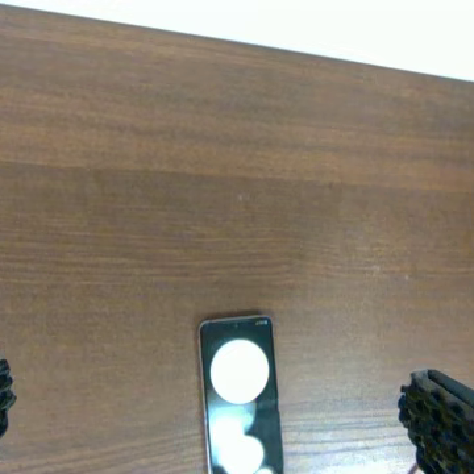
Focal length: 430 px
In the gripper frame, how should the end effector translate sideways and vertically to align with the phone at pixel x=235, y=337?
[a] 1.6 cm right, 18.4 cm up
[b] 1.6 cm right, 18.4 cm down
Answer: b
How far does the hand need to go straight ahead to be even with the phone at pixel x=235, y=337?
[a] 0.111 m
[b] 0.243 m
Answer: b
